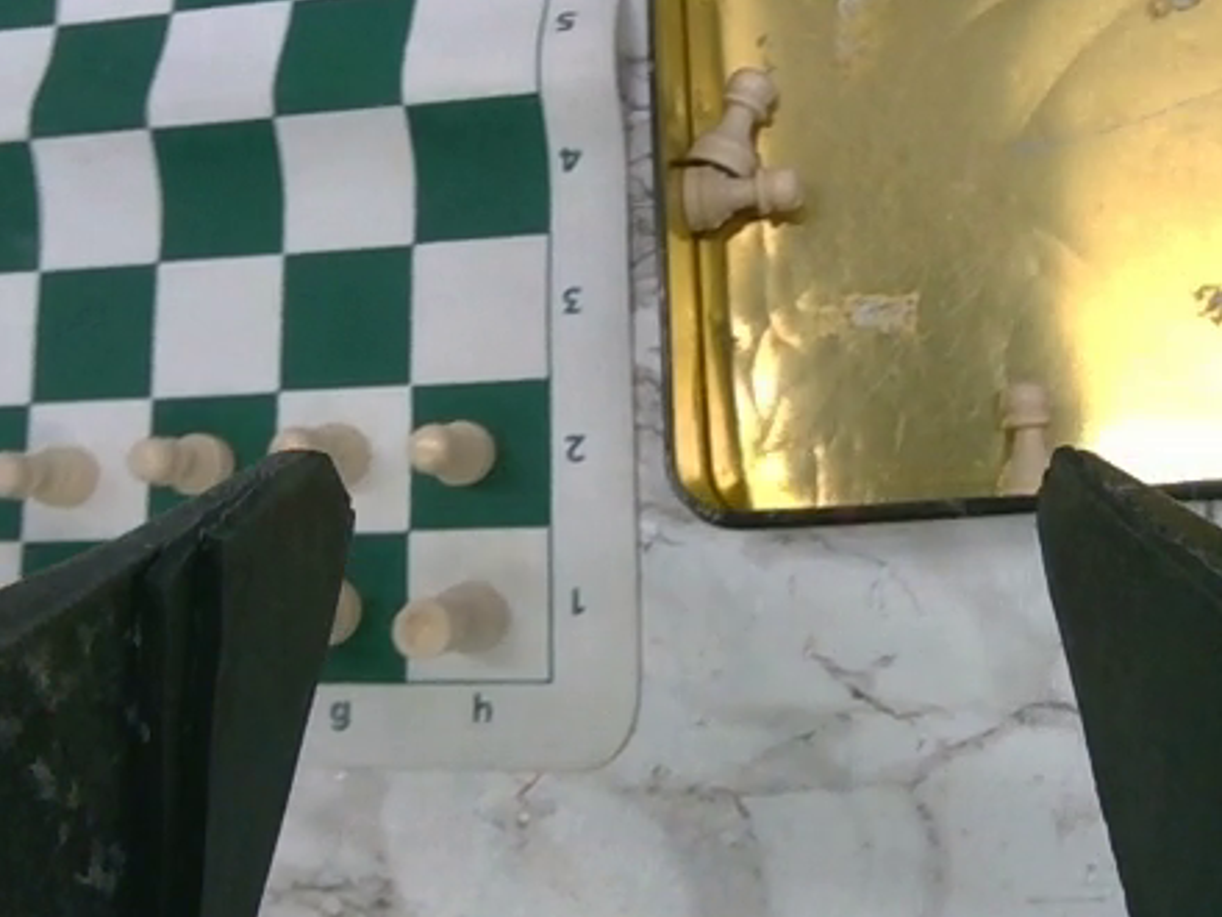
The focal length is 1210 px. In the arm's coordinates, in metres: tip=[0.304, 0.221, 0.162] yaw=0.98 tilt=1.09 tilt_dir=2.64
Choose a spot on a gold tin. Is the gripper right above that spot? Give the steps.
Gold tin: pixel (1117, 29)
Where the gripper would land: (789, 520)
Offset right in the image ≈ 0.078 m
Offset up in the image ≈ 0.119 m
Image right, in the arm's axes = (cos(yaw), sin(yaw)) = (cos(0.98), sin(0.98)) = (0.557, 0.830)
Image up, in the arm's axes = (-sin(yaw), cos(yaw)) = (-0.830, 0.557)
Move = offset right × image right + offset up × image up = 0.078 × (0.557, 0.830) + 0.119 × (-0.830, 0.557) = (-0.055, 0.131) m
Goal = tip + move = (0.304, 0.221) + (-0.055, 0.131) = (0.249, 0.352) m
Length of the move = √((-0.055)² + 0.131²) = 0.142 m
Lined up (within 0.02 m)? 0.142 ≥ 0.02, so no
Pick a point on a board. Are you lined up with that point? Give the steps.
Board: pixel (87, 131)
Where the gripper would land: (789, 520)
Offset right in the image ≈ -0.195 m
Offset up in the image ≈ 0.110 m
Image right, in the arm's axes = (cos(yaw), sin(yaw)) = (cos(0.98), sin(0.98)) = (0.557, 0.830)
Image up, in the arm's axes = (-sin(yaw), cos(yaw)) = (-0.830, 0.557)
Move = offset right × image right + offset up × image up = -0.195 × (0.557, 0.830) + 0.110 × (-0.830, 0.557) = (-0.200, -0.101) m
Goal = tip + move = (0.304, 0.221) + (-0.200, -0.101) = (0.104, 0.120) m
Length of the move = √((-0.200)² + (-0.101)²) = 0.224 m
Lined up (within 0.02 m)? 0.224 ≥ 0.02, so no
